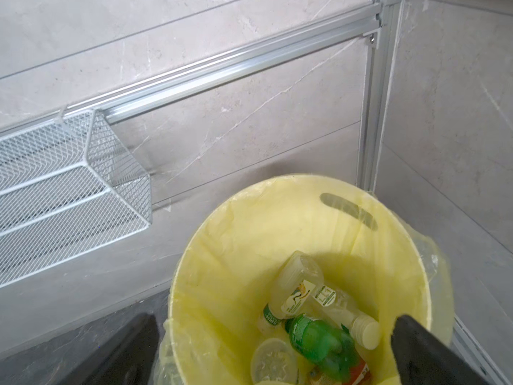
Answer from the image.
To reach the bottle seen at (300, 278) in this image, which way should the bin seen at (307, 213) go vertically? down
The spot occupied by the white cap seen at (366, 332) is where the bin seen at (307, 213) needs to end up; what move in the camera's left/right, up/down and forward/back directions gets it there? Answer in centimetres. 8.6 to the right, 16.6 down, 2.1 back
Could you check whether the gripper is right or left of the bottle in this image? left
